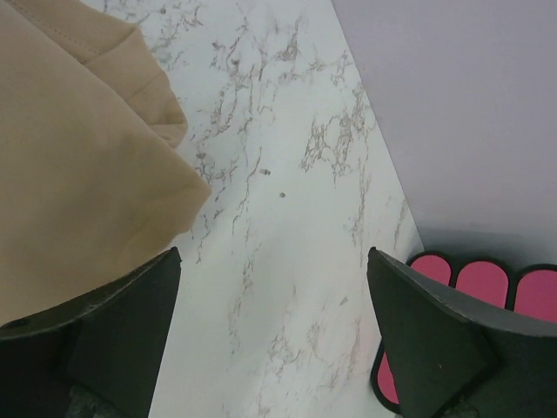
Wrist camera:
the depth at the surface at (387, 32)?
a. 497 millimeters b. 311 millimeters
b. 311 millimeters
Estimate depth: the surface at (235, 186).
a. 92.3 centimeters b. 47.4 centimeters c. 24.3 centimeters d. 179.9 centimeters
c. 24.3 centimeters
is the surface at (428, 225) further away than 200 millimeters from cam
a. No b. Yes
b. Yes
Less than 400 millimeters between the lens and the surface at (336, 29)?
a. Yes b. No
a. Yes
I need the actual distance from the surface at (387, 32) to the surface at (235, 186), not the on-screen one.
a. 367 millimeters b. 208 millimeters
b. 208 millimeters
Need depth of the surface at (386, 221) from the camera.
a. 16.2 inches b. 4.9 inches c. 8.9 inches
a. 16.2 inches
